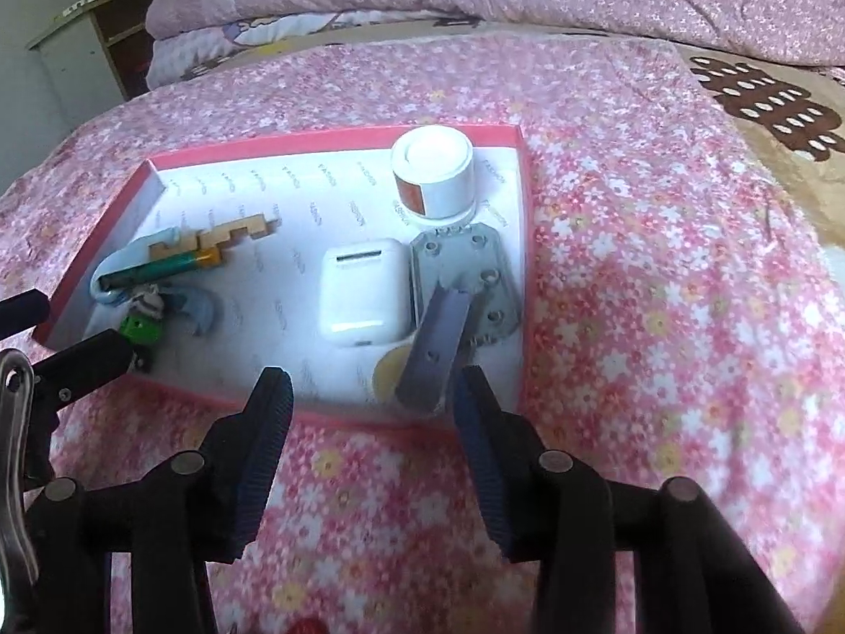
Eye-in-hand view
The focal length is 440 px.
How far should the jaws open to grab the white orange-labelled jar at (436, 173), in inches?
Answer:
1.5 inches.
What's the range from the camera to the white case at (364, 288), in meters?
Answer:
0.200 meters.
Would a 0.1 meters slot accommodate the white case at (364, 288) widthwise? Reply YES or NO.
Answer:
YES.
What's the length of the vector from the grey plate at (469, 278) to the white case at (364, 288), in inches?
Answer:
2.0 inches.
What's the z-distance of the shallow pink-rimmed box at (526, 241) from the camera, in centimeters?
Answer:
19.7 centimeters.
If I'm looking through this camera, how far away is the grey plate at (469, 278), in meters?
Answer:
0.208 meters.
